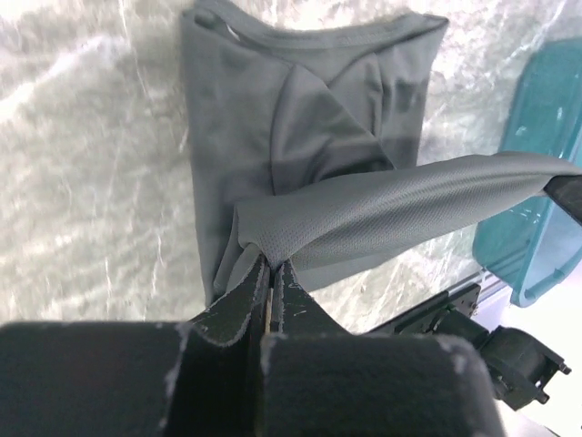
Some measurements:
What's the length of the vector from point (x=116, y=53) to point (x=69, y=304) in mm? Approximately 149 mm.
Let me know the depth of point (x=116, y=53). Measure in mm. Approximately 181 mm.
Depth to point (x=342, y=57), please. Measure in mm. Approximately 261 mm.
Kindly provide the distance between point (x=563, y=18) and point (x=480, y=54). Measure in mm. Approximately 163 mm.
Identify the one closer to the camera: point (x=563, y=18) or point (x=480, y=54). Point (x=480, y=54).
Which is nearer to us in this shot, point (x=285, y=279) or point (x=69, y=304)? Point (x=285, y=279).
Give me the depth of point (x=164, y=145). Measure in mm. Approximately 212 mm.
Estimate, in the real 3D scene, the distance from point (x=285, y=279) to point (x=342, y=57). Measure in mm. Approximately 207 mm.
